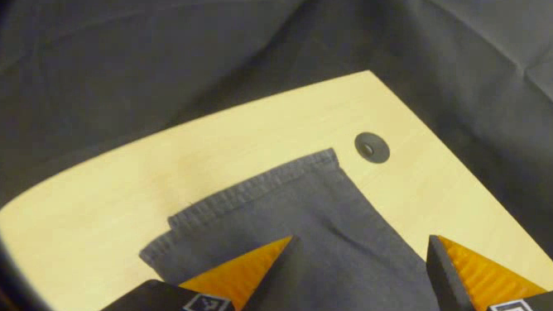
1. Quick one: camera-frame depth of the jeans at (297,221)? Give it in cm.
30.6
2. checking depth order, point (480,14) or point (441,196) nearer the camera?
point (441,196)
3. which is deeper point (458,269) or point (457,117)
point (457,117)
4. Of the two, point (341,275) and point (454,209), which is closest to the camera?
point (341,275)
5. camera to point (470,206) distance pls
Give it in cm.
34.4
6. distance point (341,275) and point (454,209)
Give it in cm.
22.4
